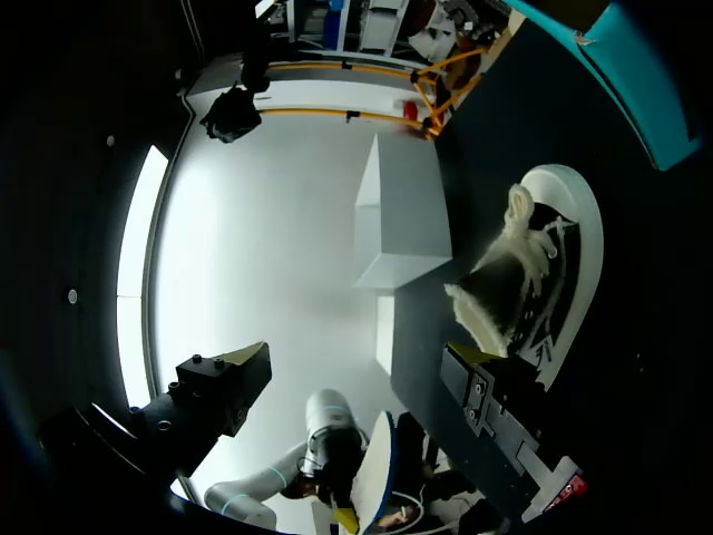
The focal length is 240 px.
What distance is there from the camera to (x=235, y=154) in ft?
5.722

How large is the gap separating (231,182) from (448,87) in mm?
2030

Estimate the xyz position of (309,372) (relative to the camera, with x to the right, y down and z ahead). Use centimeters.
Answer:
(-34.2, 74.4, 148.5)

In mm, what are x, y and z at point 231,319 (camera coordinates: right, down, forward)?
(-913, 388, 1483)

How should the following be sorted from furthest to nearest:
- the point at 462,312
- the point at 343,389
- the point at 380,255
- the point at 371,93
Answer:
the point at 371,93 > the point at 343,389 > the point at 380,255 > the point at 462,312

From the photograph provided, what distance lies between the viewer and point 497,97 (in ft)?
0.805

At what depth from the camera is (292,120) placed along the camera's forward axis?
187.1cm

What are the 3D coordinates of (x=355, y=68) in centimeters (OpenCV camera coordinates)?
(-2.1, -158.0, 140.8)

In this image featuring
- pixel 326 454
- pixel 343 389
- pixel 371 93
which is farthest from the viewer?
pixel 371 93

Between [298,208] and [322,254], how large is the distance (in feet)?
1.313

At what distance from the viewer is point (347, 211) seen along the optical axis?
1735 millimetres

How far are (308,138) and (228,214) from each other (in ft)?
3.080

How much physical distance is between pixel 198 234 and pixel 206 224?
0.343 ft

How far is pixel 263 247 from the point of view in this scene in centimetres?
160.4

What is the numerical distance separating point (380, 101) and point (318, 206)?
4.260 feet

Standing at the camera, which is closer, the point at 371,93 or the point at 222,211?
the point at 222,211

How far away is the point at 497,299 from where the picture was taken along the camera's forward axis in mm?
146

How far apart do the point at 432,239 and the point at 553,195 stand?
283mm

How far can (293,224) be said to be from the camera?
5.446 ft

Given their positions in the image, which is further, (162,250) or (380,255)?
(162,250)

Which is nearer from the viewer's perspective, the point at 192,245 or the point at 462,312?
the point at 462,312

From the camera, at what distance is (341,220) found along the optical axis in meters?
1.716

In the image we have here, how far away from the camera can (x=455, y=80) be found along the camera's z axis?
1.365m
